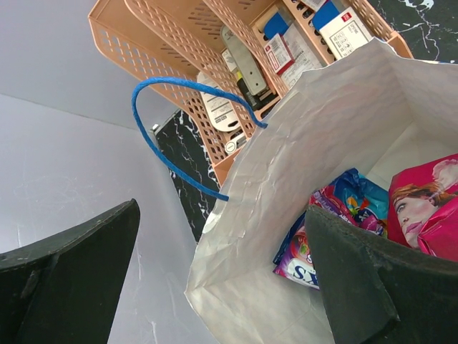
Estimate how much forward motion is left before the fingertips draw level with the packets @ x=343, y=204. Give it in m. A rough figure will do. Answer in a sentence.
The packets @ x=343, y=204 lie ahead of the gripper tips, along the gripper axis, by 0.13 m.
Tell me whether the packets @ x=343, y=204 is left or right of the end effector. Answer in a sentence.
Relative to the end effector, the packets @ x=343, y=204 falls on the right.
